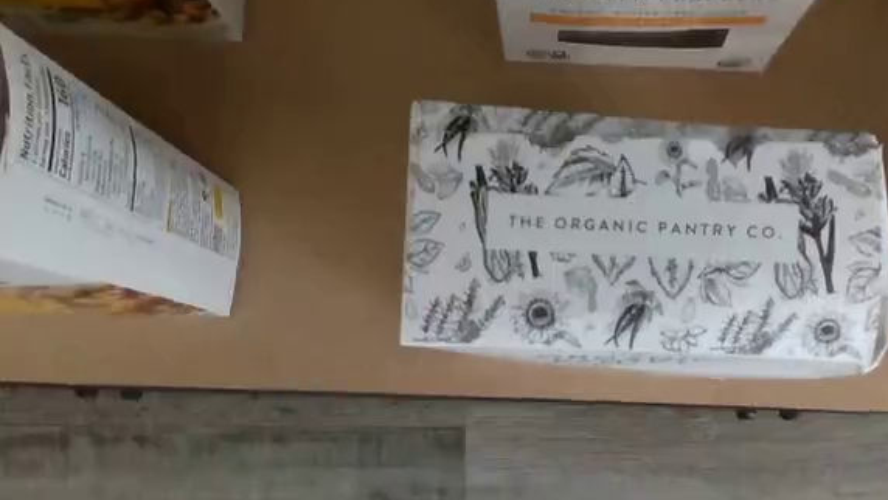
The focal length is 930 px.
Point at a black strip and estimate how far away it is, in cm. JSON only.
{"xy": [685, 38], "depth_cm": 38.9}
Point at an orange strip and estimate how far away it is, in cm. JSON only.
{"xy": [561, 19], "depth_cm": 37.0}
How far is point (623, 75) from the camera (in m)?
0.435
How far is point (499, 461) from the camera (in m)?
0.481
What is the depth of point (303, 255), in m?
0.423
